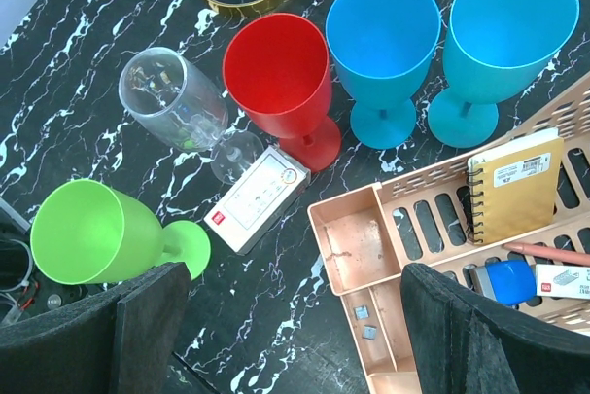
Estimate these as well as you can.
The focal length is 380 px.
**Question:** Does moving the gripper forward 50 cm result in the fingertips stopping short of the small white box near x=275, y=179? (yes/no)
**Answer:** no

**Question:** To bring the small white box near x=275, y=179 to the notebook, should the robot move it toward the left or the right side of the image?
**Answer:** right

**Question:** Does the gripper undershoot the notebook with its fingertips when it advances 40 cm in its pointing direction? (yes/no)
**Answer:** no

